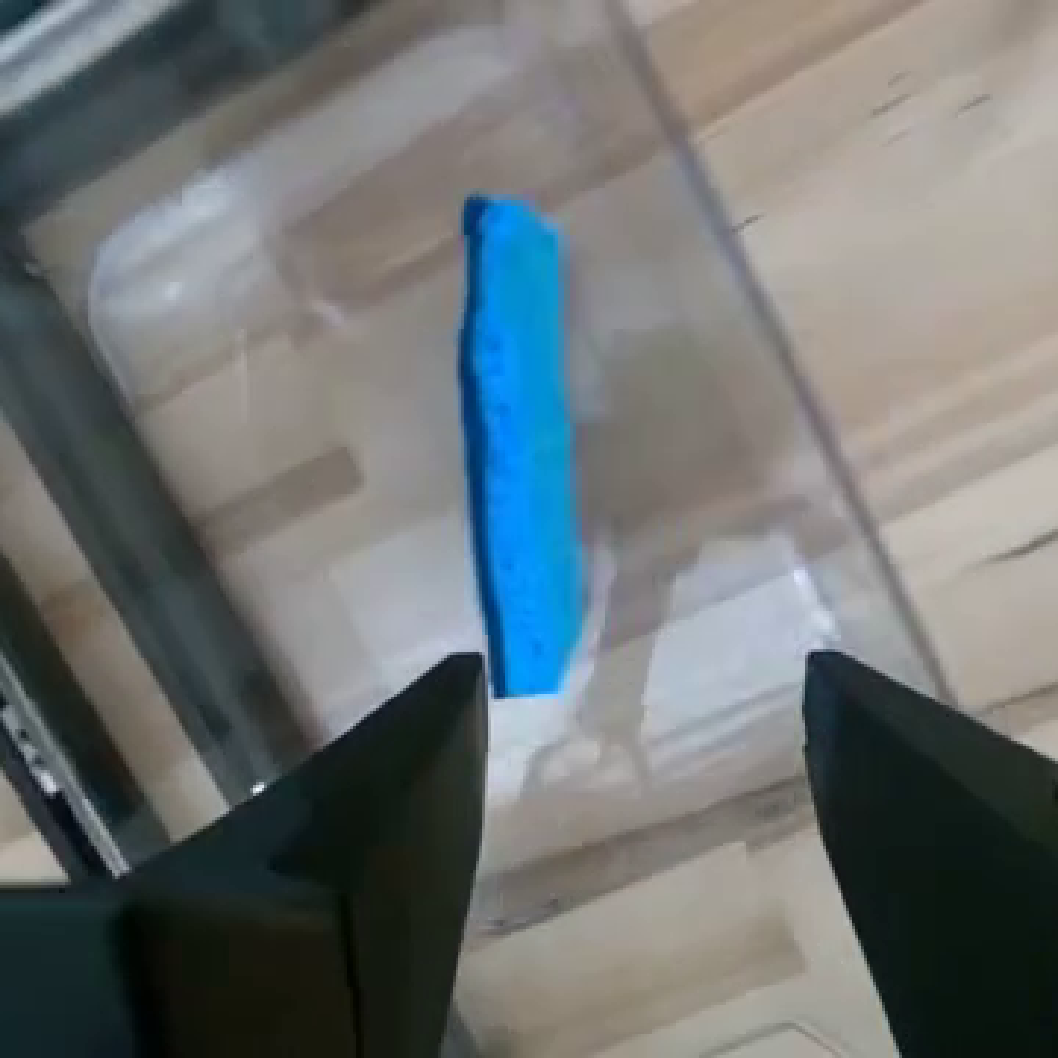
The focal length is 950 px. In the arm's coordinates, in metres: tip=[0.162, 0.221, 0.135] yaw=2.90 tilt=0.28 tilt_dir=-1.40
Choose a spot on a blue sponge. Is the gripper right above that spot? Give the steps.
Blue sponge: pixel (521, 504)
Spot straight below the gripper: (670, 555)
Gap right in the image ≈ -0.029 m
Gap up in the image ≈ 0.018 m
Image right, in the arm's axes = (cos(yaw), sin(yaw)) = (cos(2.90), sin(2.90)) = (-0.971, 0.239)
Image up, in the arm's axes = (-sin(yaw), cos(yaw)) = (-0.239, -0.971)
Move = gap right * image right + gap up * image up = -0.029 * (-0.971, 0.239) + 0.018 * (-0.239, -0.971) = (0.024, -0.024) m
New position = tip + move = (0.162, 0.221) + (0.024, -0.024) = (0.186, 0.197) m
Length of the move = sqrt(0.024^2 + (-0.024)^2) = 0.034 m
Lined up (within 0.02 m)? 0.034 >= 0.02, so no
